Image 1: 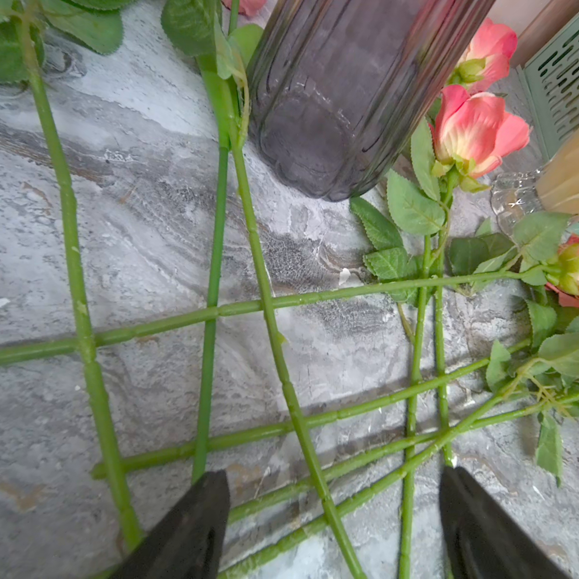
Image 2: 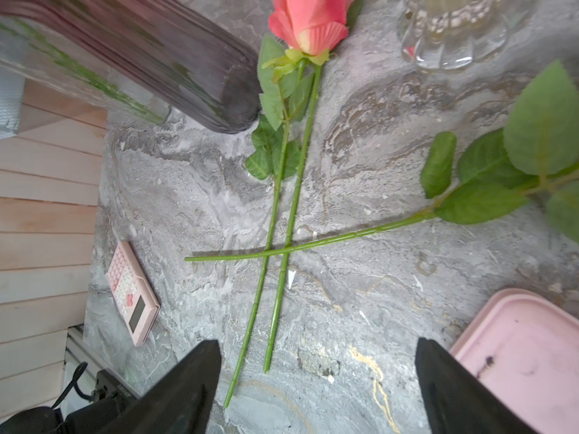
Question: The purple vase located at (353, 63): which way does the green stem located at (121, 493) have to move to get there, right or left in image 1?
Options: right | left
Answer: right

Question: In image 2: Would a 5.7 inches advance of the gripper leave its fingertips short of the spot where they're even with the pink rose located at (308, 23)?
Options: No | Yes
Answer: Yes

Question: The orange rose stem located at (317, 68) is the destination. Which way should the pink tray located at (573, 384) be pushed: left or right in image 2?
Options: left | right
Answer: left

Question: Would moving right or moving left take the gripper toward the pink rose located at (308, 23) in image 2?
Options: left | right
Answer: left

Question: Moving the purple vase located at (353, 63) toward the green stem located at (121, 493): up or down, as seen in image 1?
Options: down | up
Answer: down

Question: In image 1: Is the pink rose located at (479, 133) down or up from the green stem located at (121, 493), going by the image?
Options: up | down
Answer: up

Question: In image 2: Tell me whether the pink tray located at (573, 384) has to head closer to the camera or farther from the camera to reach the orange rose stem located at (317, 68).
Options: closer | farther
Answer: farther

